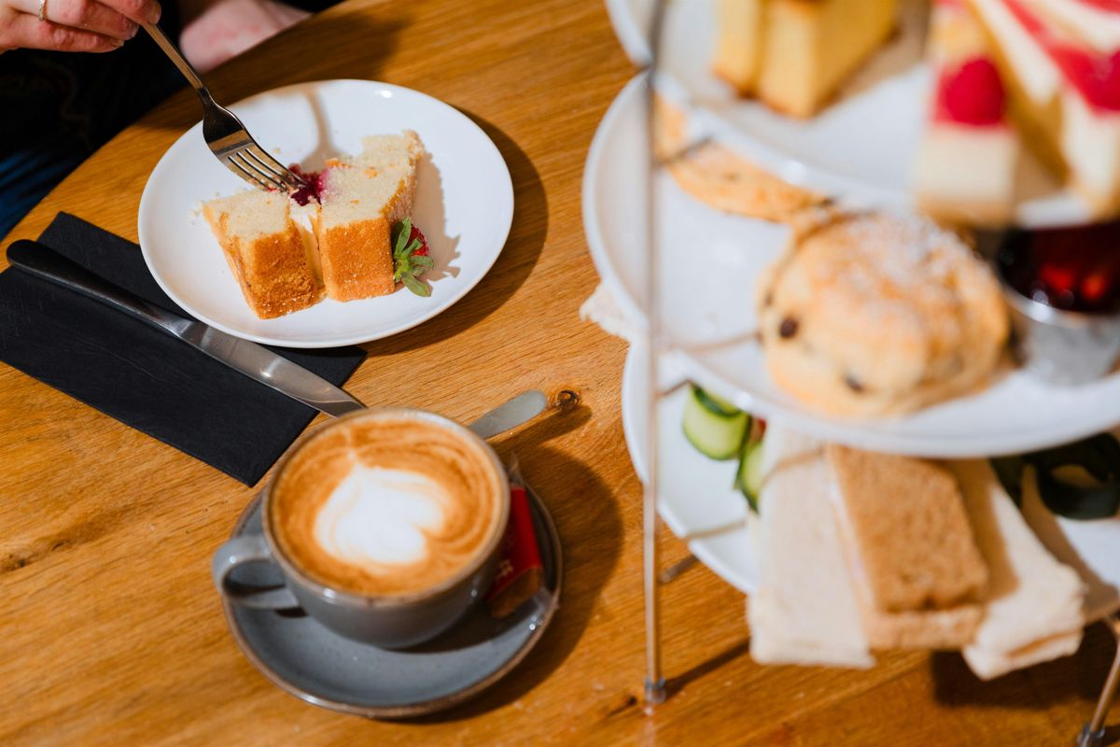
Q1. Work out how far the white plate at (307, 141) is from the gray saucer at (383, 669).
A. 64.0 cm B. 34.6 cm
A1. B

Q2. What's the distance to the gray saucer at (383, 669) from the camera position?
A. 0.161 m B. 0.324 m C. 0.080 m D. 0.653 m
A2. D

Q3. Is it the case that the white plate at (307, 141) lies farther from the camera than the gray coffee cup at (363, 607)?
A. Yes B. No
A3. A

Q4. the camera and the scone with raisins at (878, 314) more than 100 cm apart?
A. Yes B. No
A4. B

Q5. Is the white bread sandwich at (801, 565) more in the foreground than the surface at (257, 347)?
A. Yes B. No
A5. A

